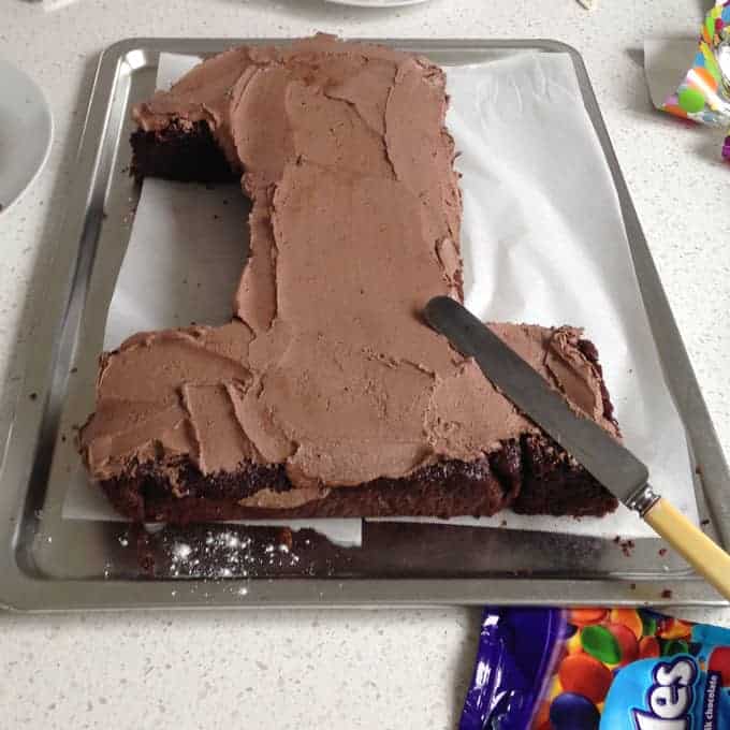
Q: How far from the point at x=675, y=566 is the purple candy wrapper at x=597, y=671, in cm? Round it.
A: 8
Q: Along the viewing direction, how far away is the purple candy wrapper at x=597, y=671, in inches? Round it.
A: 25
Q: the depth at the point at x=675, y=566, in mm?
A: 688
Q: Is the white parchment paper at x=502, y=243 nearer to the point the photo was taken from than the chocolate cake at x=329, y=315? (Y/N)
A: N
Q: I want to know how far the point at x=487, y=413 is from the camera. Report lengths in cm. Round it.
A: 67
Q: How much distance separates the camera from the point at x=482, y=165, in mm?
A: 863
